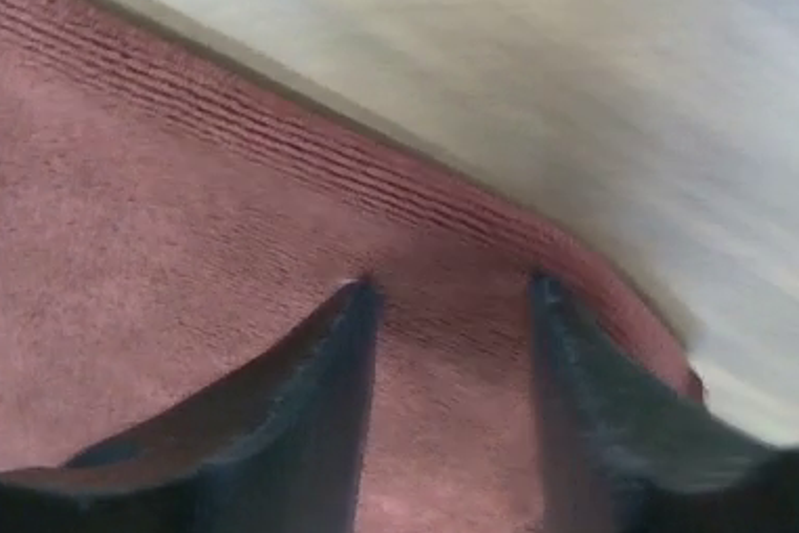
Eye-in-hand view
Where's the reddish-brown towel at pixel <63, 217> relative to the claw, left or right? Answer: left
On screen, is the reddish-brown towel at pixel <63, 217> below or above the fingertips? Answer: above
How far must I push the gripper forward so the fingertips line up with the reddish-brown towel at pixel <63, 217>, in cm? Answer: 1.4 centimetres
